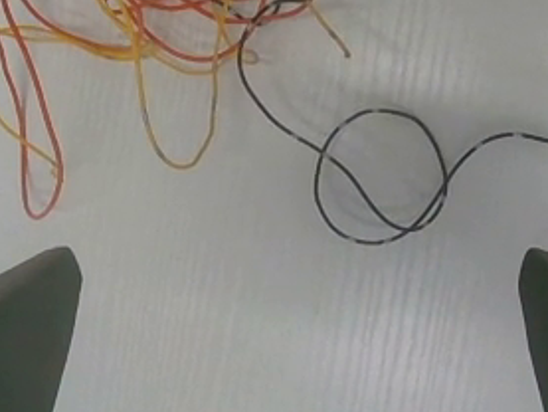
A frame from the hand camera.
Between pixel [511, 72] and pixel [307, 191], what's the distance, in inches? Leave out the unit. 3.4
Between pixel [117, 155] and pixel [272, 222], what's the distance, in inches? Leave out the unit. 2.7
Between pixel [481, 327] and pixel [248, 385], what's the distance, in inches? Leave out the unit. 3.8
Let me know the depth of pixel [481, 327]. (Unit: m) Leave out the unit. 0.289
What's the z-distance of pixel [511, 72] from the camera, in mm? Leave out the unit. 269
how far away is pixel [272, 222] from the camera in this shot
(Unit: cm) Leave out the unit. 30.2
